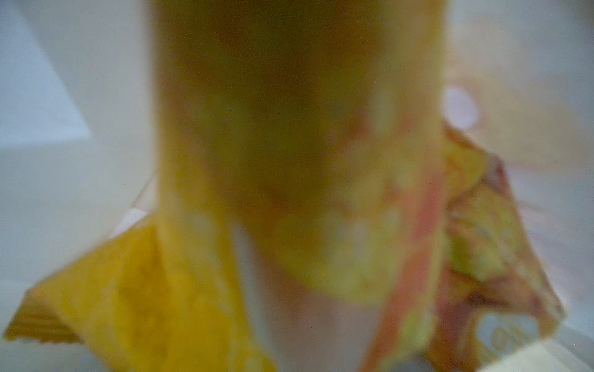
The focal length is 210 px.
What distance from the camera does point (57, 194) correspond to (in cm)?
10.4

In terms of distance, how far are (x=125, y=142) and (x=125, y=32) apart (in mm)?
112

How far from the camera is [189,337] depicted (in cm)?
7.9

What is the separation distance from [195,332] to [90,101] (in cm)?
15.2

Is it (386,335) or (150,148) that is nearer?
(386,335)

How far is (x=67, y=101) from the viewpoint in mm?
125

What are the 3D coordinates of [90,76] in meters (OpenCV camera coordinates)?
(-0.135, -0.081, 0.141)

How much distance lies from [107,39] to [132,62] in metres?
0.019

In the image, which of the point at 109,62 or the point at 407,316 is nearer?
the point at 407,316

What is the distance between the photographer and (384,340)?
0.087 m

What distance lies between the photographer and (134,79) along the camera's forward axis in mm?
168

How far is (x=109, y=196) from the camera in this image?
0.121 metres

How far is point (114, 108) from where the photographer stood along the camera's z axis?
0.145 meters

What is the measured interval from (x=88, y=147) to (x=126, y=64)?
0.087 meters

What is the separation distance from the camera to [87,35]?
15.2 centimetres

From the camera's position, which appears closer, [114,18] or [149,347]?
[149,347]

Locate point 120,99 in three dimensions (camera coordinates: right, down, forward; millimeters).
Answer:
(-123, -71, 151)

